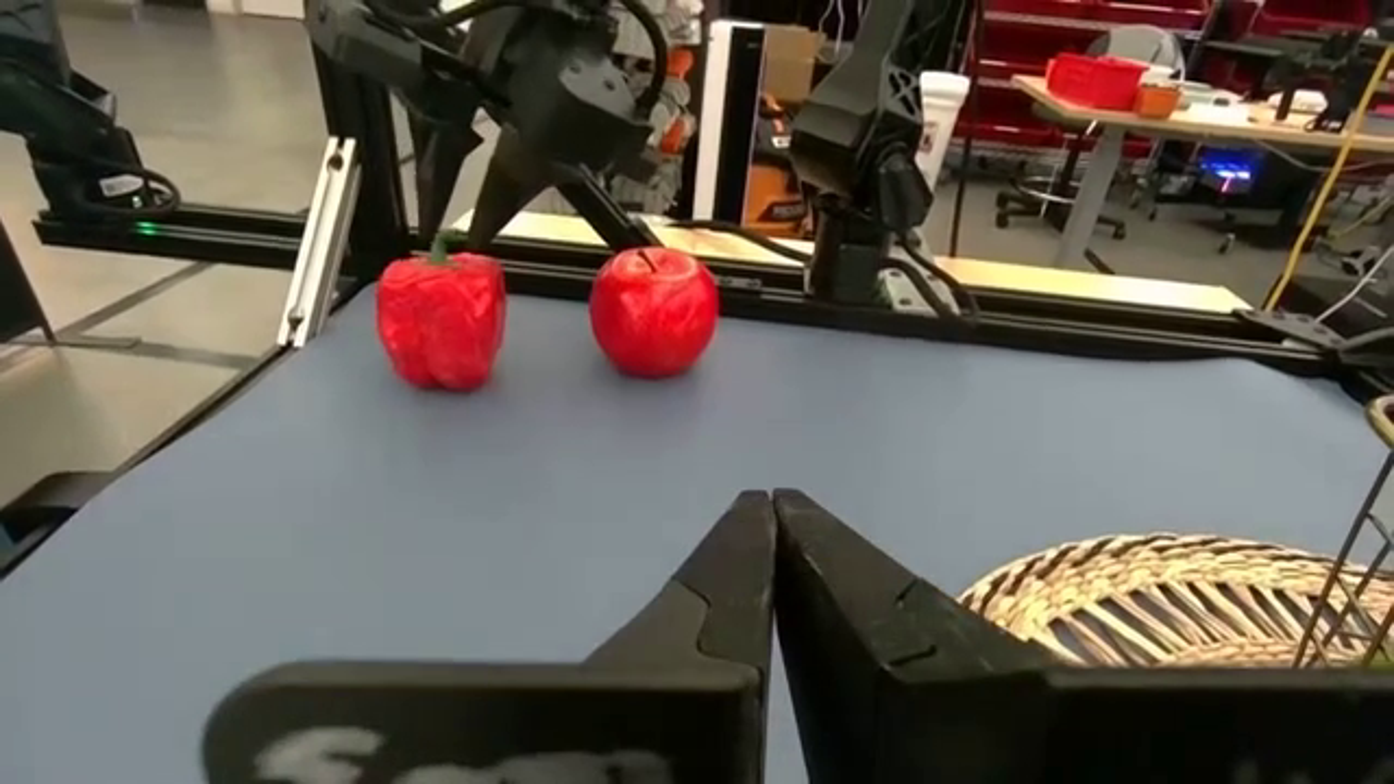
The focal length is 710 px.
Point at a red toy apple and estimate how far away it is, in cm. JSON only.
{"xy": [656, 286], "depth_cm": 41.4}
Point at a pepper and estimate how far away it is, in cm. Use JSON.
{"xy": [443, 305], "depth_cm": 38.5}
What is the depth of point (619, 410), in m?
0.416
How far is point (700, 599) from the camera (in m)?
0.069
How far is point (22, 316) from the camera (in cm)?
199.2
